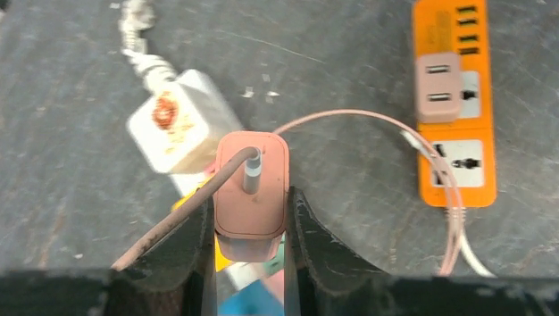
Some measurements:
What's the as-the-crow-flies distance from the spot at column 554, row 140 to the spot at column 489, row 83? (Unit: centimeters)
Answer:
6.1 centimeters.
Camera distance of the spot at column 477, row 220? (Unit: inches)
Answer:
12.0 inches.
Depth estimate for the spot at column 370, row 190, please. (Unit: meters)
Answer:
0.329 meters.
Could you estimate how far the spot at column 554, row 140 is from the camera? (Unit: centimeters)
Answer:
29.0 centimeters.
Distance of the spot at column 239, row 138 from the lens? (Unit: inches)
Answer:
5.8 inches.
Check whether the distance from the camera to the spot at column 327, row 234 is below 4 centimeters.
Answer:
No.
